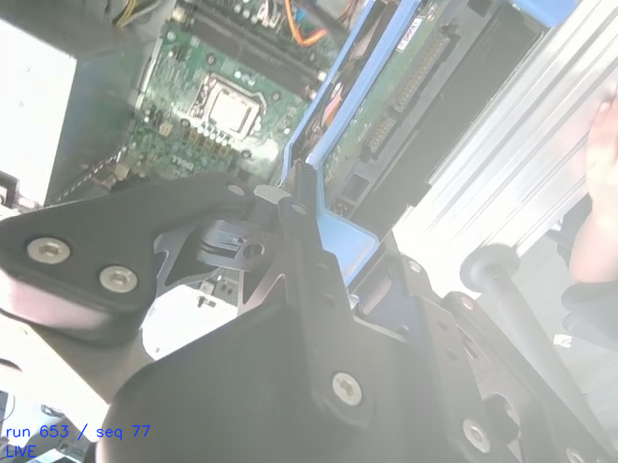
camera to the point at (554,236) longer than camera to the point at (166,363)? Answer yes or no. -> Yes.
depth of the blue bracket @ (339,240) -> 130 mm.
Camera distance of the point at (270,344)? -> 74 mm.
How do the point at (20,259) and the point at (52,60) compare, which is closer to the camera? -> The point at (20,259).
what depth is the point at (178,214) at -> 91 mm.
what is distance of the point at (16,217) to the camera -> 69 mm.
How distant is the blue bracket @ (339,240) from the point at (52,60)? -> 258 mm.
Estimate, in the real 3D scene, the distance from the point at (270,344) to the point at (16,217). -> 52 mm.
